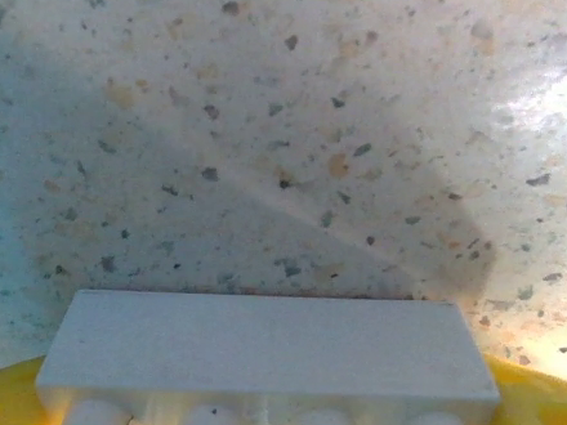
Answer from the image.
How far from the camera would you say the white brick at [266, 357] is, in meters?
0.073
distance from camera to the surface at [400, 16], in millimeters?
61
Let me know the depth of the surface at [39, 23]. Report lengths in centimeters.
6.0
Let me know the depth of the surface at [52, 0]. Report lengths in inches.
2.3
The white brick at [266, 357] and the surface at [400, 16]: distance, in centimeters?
5.0
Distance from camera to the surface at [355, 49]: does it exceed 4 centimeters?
Yes
